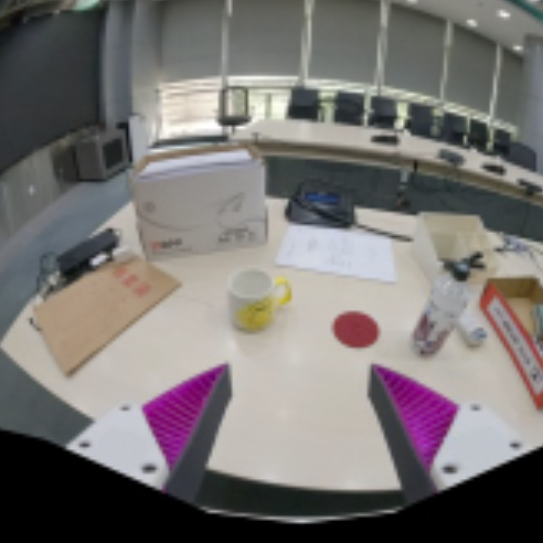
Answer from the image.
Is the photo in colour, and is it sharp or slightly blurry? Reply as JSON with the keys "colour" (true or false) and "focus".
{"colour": true, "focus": "slightly blurry"}

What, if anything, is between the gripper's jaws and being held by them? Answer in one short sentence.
The gripper is not holding anything.

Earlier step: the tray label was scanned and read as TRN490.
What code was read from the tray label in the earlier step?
TRN490

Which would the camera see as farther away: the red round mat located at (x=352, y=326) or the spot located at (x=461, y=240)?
I think the spot located at (x=461, y=240).

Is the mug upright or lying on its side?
Upright

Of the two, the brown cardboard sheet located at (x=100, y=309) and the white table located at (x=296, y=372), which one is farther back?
the brown cardboard sheet

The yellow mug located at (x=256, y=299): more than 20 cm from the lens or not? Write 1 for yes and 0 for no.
1

